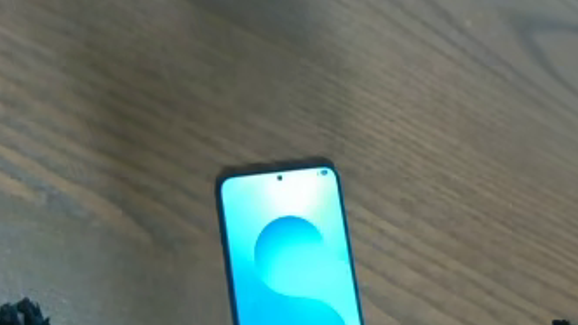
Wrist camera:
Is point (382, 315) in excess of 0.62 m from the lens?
Nope
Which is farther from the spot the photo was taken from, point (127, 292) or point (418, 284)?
Point (418, 284)
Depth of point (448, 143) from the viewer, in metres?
0.389 m
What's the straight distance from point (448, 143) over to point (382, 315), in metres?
0.126 m
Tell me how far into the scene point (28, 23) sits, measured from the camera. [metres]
0.307 m
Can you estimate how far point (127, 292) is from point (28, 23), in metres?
0.155 m
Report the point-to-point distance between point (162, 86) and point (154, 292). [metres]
0.116 m
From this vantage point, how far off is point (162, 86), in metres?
0.326 m
